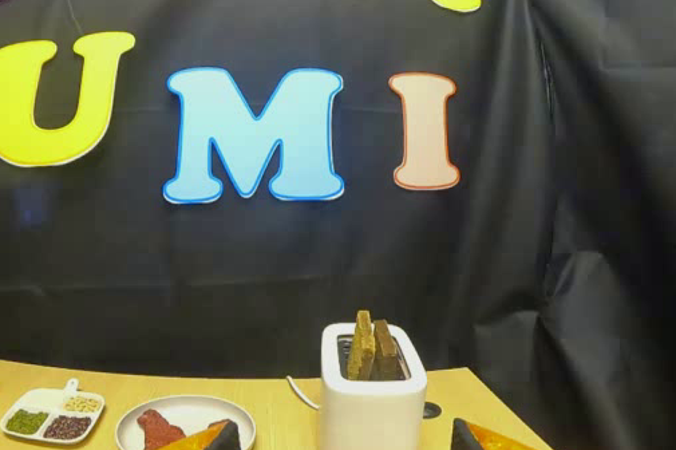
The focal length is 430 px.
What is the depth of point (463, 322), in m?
1.04
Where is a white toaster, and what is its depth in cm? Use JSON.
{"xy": [374, 407], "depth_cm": 44.7}
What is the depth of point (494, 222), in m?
1.02
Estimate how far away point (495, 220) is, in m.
1.01
